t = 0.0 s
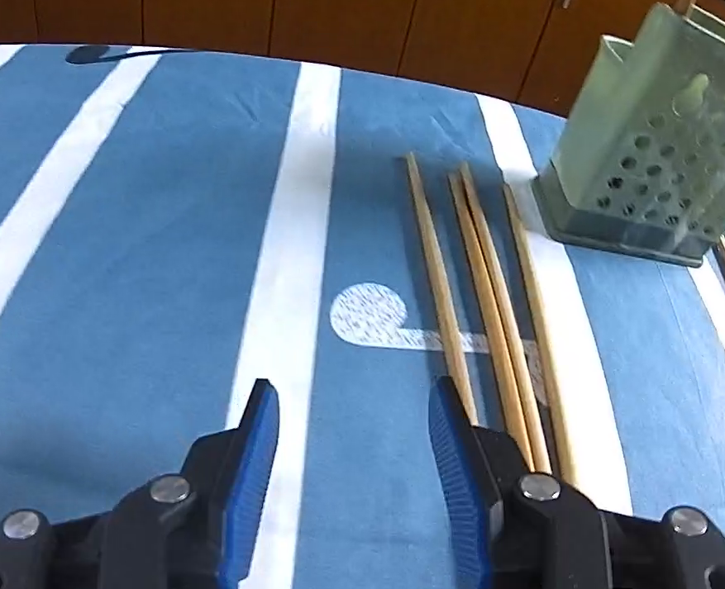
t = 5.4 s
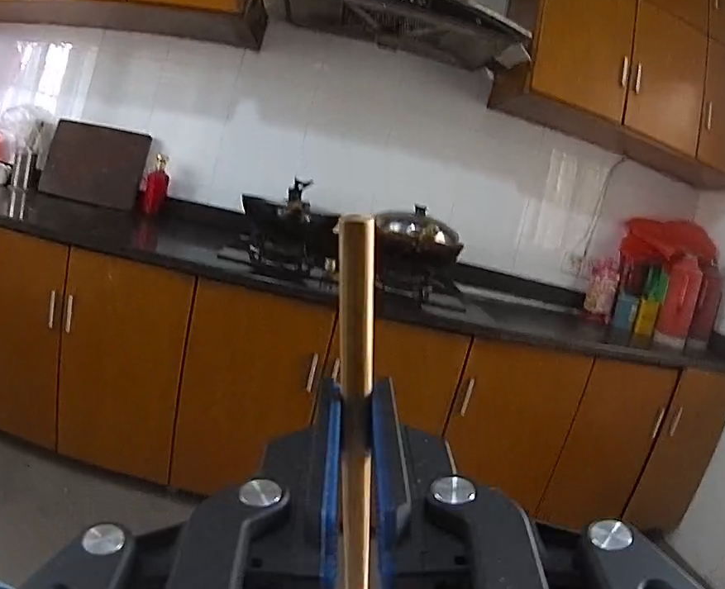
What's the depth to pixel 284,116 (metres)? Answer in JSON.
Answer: {"result_m": 1.758}
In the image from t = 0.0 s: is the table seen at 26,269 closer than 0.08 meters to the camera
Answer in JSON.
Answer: {"result": false}
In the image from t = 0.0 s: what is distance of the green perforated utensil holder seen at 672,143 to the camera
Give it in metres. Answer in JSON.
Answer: {"result_m": 0.215}
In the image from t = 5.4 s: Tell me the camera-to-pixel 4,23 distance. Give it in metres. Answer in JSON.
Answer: {"result_m": 1.550}
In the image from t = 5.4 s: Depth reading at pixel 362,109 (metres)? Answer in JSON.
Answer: {"result_m": 1.778}
